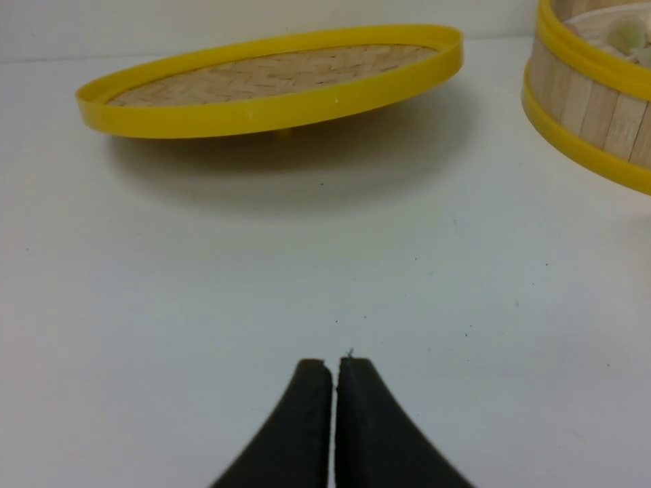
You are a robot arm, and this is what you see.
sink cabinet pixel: can't see any sink cabinet
sensor-to-point at (269, 398) distance (cm): 27
